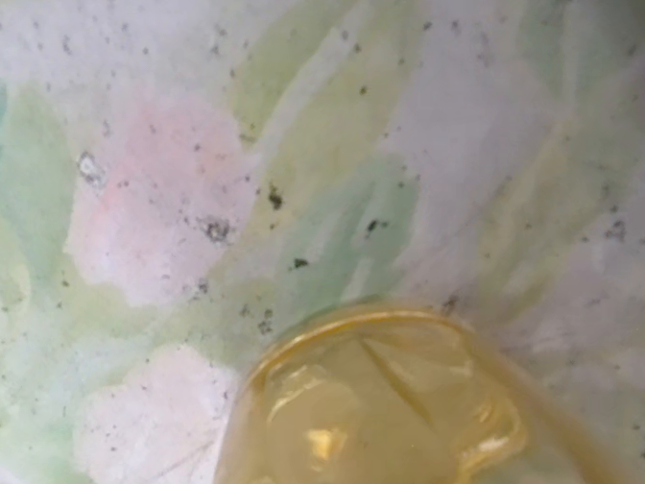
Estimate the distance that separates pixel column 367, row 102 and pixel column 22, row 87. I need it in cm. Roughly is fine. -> 6 cm
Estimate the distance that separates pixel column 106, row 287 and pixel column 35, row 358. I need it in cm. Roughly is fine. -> 2 cm
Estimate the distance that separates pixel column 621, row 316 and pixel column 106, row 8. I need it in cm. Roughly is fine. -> 11 cm
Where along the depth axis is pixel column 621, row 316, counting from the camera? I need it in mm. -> 145 mm
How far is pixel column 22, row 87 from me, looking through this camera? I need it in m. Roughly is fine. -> 0.11 m
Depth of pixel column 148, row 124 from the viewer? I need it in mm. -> 116 mm
